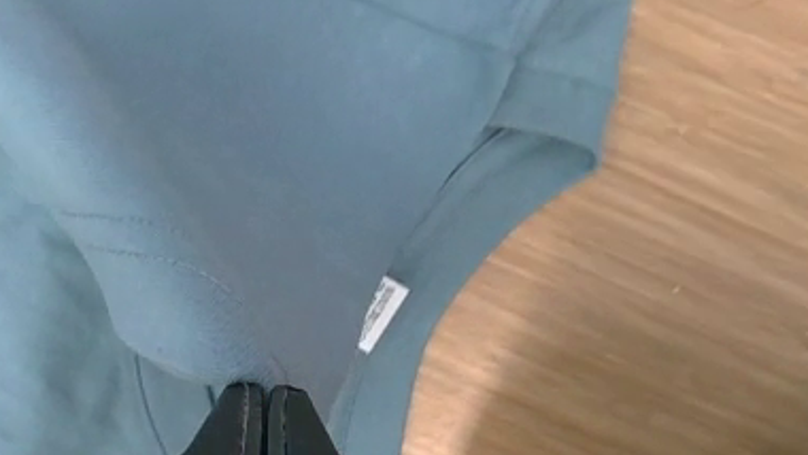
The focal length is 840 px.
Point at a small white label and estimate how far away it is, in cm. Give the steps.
Pixel: (394, 294)
Edges: (362, 351), (396, 283)
Size in pixels = sqrt((396 - 362)**2 + (351 - 283)**2) = 76 px
Real size ~ 2.6 cm
Distance from the camera = focal length * real size / size in pixels = 840 * 2.6 / 76 = 28.7 cm
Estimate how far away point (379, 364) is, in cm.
28.3
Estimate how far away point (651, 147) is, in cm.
27.5
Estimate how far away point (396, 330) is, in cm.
28.2
